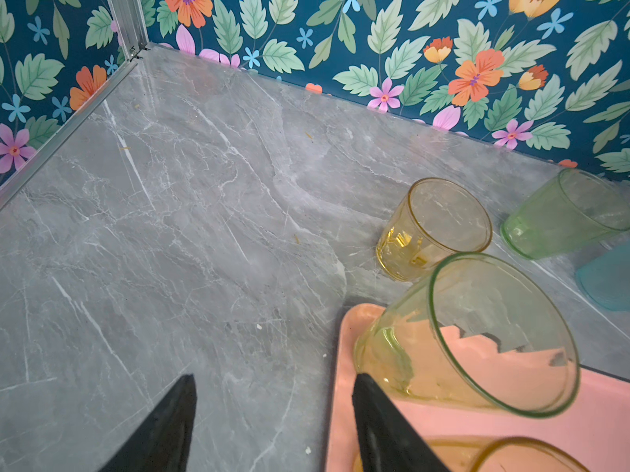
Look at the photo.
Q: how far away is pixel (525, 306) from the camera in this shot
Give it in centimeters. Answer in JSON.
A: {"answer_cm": 18.4}
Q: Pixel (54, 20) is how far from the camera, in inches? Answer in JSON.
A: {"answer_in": 12.7}
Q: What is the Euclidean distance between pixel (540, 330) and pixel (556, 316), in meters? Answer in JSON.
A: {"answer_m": 0.011}
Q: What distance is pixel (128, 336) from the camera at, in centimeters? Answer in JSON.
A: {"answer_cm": 22.2}
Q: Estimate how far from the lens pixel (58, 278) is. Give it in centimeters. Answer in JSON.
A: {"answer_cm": 22.6}
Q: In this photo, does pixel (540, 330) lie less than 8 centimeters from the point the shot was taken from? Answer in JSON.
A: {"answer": false}
